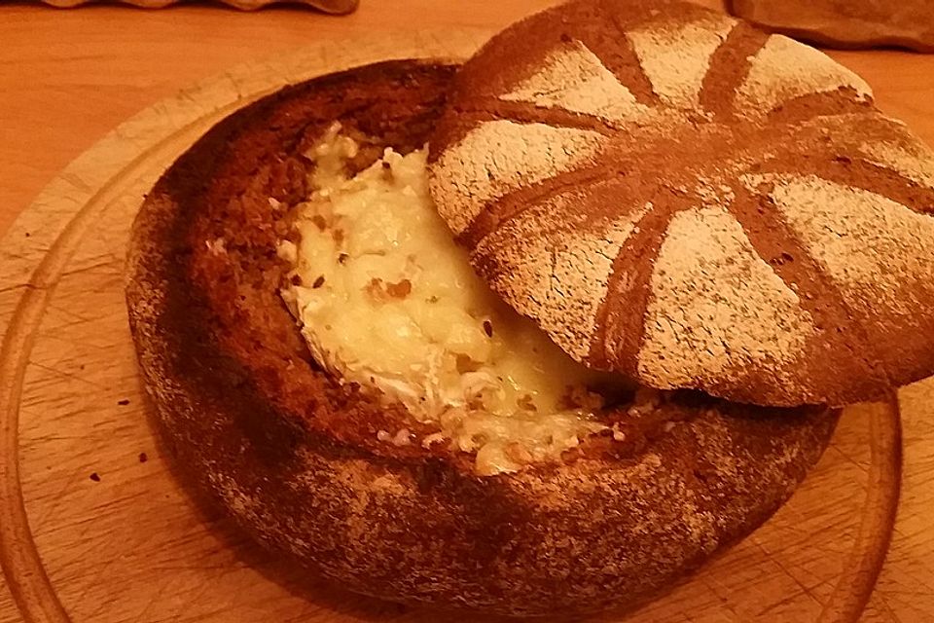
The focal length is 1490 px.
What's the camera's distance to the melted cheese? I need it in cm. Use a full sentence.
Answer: Along the camera's viewing axis, the melted cheese is 44.4 cm out.
